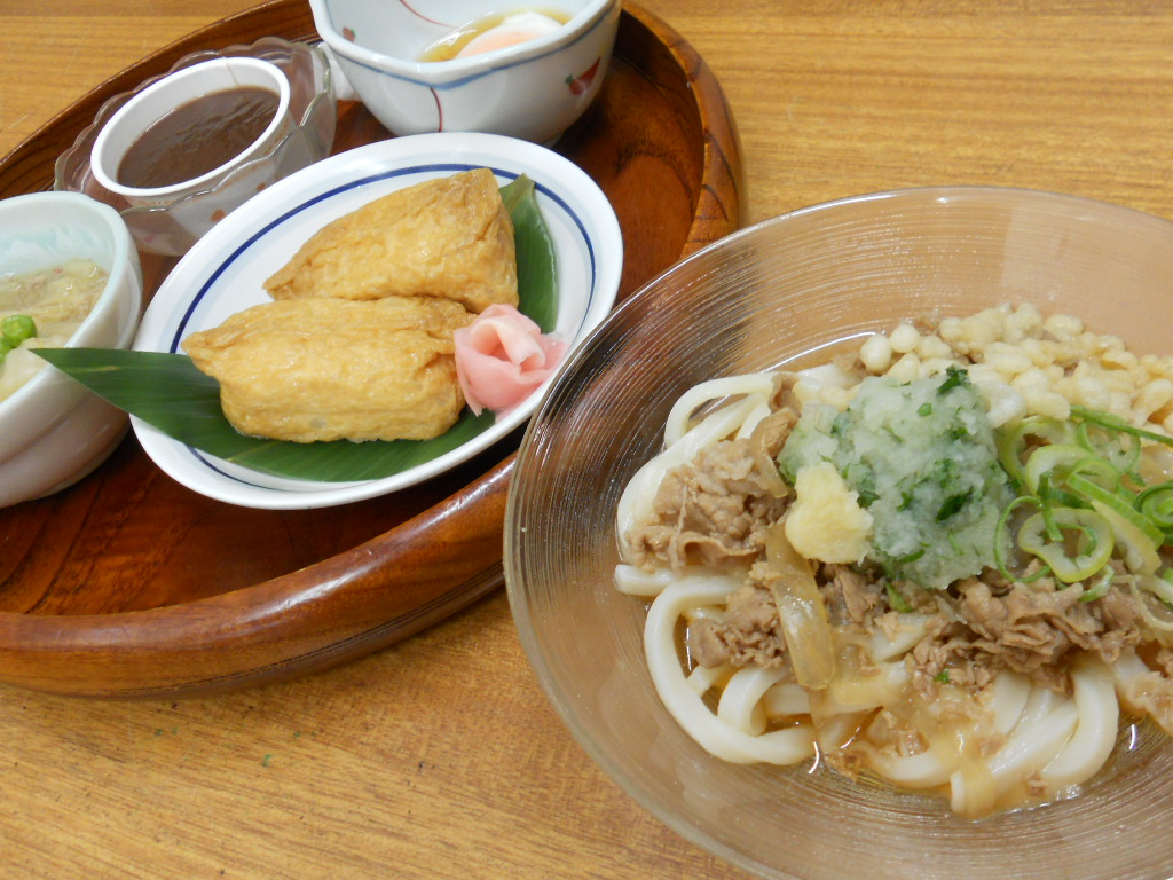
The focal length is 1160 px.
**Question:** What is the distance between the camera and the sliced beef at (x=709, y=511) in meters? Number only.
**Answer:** 0.285

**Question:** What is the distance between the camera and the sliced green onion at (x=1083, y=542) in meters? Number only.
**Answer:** 0.264

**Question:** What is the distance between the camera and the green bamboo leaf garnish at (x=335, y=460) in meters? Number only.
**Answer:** 0.340

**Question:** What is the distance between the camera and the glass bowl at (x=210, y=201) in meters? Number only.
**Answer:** 0.402

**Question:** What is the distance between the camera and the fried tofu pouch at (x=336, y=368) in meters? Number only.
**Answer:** 0.331

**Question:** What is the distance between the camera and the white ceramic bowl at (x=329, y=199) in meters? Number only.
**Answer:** 0.403

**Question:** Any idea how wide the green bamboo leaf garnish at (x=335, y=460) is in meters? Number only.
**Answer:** 0.057

